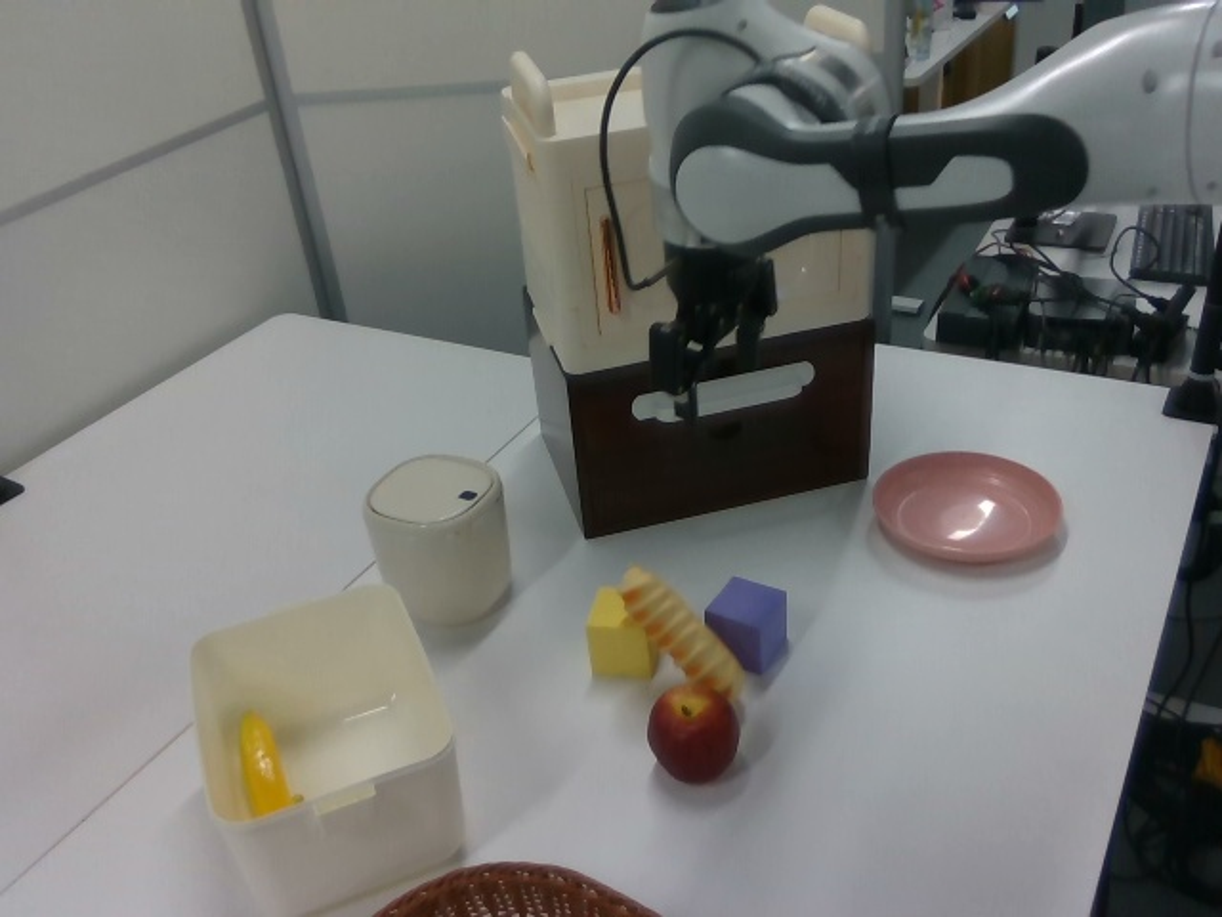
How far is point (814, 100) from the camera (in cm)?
75.2
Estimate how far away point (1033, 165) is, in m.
0.65
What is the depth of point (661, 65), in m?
0.81
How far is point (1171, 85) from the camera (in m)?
0.62
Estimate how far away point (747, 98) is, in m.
0.74
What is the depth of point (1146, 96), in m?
0.62
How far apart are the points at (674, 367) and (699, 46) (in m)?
0.26
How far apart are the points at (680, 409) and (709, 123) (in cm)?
31.6
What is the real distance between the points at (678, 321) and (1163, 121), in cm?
40.9
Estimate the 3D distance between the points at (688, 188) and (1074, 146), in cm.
23.2
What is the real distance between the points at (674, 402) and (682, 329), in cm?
7.5
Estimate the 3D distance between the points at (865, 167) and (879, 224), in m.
0.04
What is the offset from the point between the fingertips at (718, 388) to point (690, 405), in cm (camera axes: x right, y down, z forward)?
-2.8, 1.7, -4.1
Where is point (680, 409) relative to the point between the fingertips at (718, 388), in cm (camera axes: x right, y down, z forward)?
-3.6, 2.0, -3.7
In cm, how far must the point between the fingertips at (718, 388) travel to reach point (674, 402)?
6.0
